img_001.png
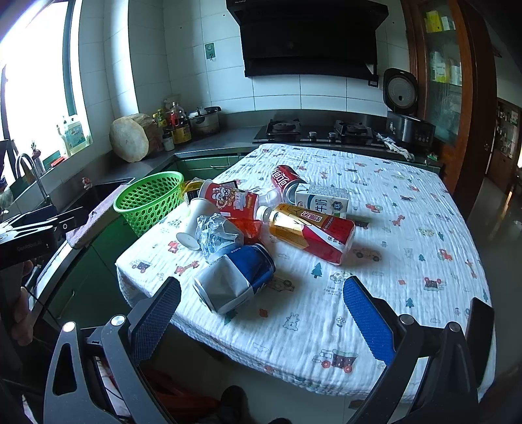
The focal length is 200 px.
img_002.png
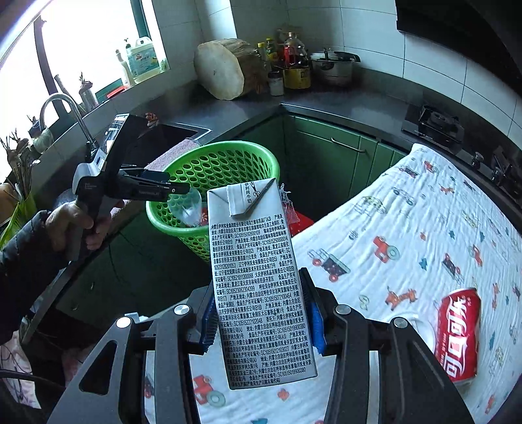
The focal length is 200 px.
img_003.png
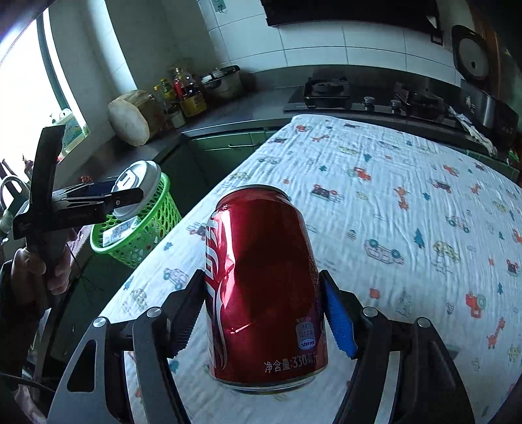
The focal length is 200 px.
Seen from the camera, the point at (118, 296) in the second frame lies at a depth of 19.1in.
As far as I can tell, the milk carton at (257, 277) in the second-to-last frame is 3.4in from the camera.
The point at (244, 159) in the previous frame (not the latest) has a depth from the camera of 17.9in.
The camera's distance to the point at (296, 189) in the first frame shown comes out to 15.4in.
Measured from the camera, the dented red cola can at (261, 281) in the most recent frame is 3.5in away.
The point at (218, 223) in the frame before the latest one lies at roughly 3.9in from the camera.
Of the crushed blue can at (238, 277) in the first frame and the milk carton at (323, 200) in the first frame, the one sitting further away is the milk carton.
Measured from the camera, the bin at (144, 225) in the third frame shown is 13.8in away.
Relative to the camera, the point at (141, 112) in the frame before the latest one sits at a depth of 28.0in.
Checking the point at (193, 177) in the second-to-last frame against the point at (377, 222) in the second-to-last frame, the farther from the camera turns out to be the point at (193, 177) in the second-to-last frame.
